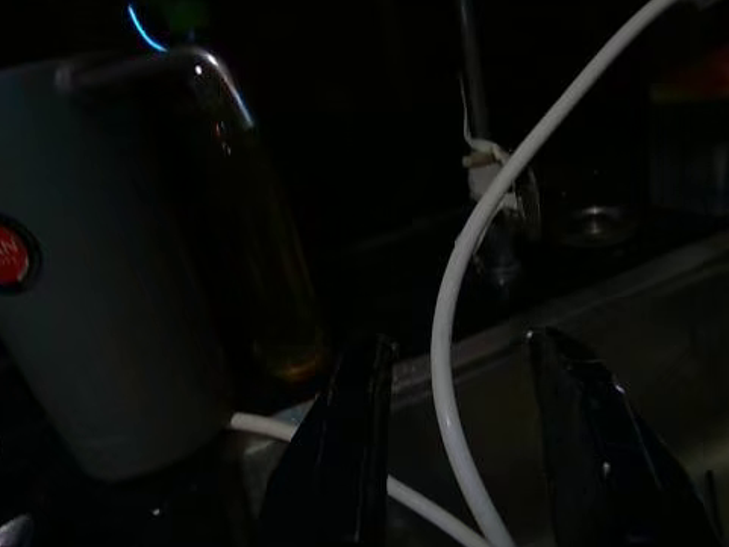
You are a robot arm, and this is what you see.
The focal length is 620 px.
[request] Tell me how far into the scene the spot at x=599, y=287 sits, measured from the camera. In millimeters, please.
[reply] It's about 503 millimeters away.
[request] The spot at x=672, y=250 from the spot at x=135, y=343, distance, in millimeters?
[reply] Close to 439 millimeters.
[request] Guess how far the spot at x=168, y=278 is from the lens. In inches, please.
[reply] I'd estimate 15.0 inches.
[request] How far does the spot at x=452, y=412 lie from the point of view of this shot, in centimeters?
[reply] Looks like 30.7 centimeters.
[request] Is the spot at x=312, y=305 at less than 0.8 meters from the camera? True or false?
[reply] True.
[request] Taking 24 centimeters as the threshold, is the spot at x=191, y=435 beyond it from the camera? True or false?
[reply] True.
